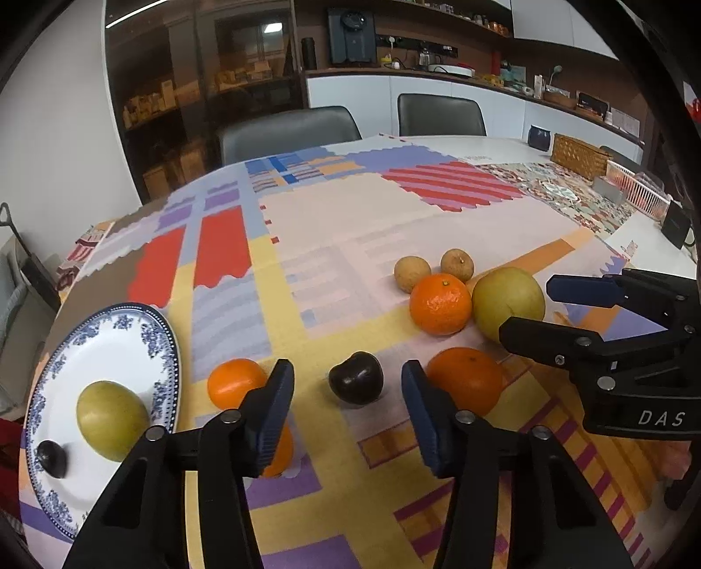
Estimate the camera's range to the spot at (x=208, y=292). Measure in cm. Round it. 21 centimetres
At what distance from the camera does the spot at (x=471, y=94) appear (cm)? Round it. 107 centimetres
Is the distance from the camera to the spot at (x=312, y=106) smaller than the distance from the camera to the spot at (x=202, y=274)? (yes/no) no
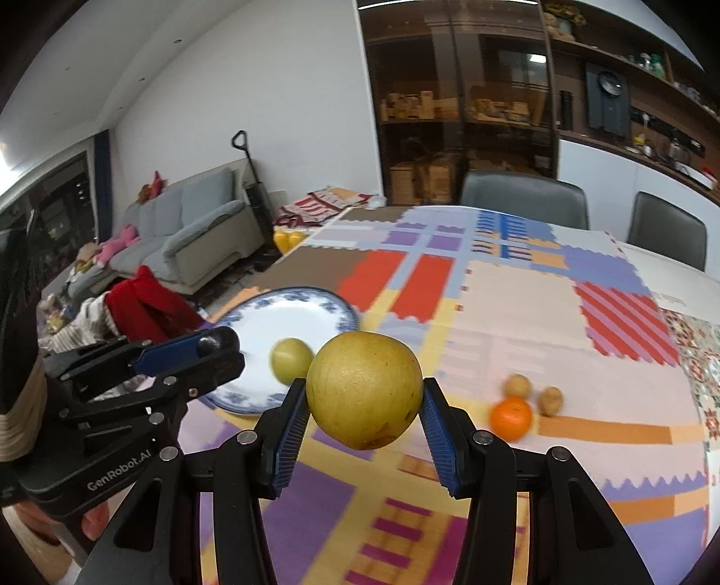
Estimate the camera's range to the spot at (x=450, y=169). Measure in cm. Round it. 120 centimetres
At what distance from the camera does the spot at (x=422, y=545) appear (cm)? Round it. 15 centimetres
Is the distance from the camera to the spot at (x=436, y=248) smaller than the distance from the camera to the spot at (x=235, y=289)? (yes/no) yes
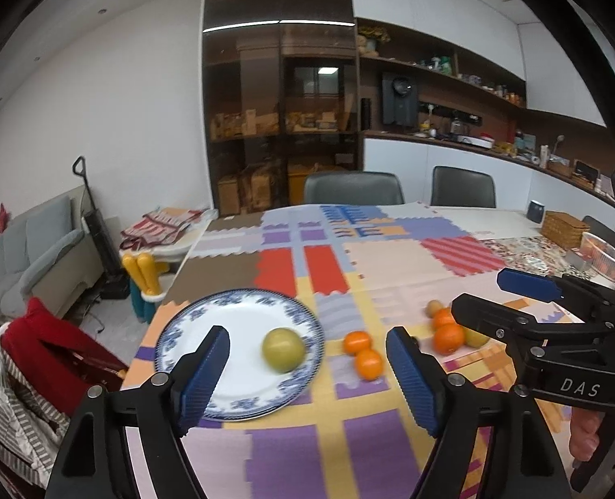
Estimate the camera's range to the spot at (x=154, y=243). Measure in cm. Round it. 116 centimetres
At what distance from the camera does the spot at (x=399, y=257) appear (cm)? Round it. 50 centimetres
Is the distance from the camera to the spot at (x=291, y=191) smaller than the distance from the camera to the spot at (x=163, y=392)? (yes/no) no
